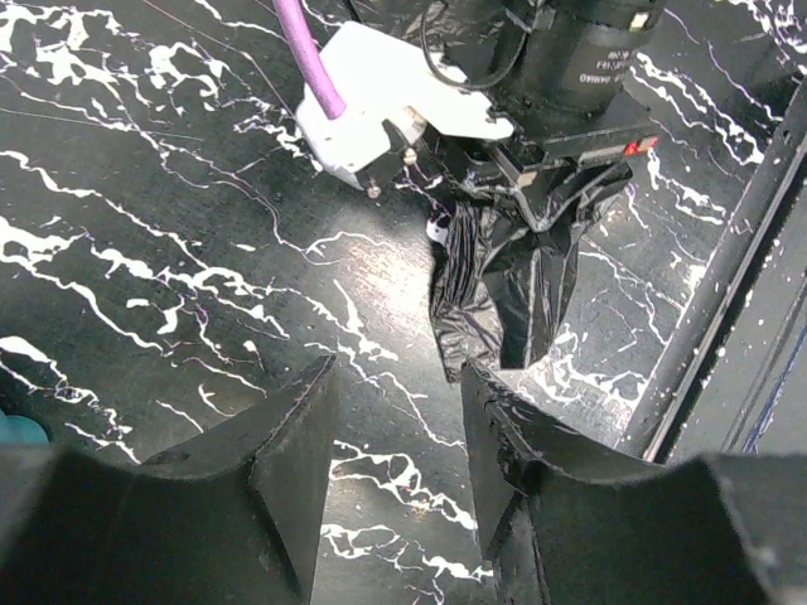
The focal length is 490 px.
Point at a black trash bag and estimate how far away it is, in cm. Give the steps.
Position in the image: (506, 277)
Edges: (431, 291), (568, 303)
Size in the image = sqrt((568 - 431)^2 + (303 - 291)^2) = 138 px
Real size: about 9.2 cm
Distance = focal length * real size / size in the image = 490 * 9.2 / 138 = 32.7 cm
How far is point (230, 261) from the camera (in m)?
0.295
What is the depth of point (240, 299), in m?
0.297
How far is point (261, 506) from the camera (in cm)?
7.5
